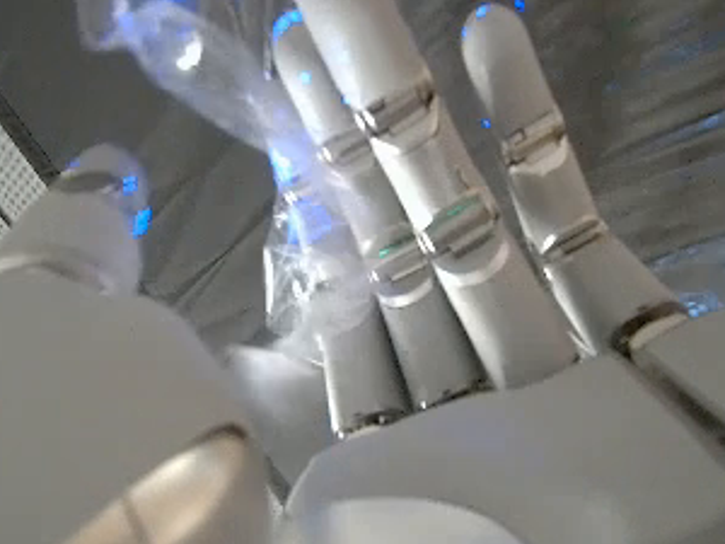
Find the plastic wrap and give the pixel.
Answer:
[221,85]

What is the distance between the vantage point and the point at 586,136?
20.15 inches

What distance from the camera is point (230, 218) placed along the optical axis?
25.97 inches

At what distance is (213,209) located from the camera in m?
0.662

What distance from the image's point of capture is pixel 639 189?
516 millimetres

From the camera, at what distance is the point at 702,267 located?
0.524 m

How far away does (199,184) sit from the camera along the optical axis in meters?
0.656

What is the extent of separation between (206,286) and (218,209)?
0.105 m

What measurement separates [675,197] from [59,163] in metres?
0.732

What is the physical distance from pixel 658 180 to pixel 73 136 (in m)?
0.681

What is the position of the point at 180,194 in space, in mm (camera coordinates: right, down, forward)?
(-225, -88, 671)

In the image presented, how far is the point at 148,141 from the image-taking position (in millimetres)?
659

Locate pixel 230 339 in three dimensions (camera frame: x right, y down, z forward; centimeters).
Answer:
(-17.7, 8.4, 73.0)

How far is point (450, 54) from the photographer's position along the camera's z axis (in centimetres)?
52.4

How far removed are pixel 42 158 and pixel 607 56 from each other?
0.692 metres
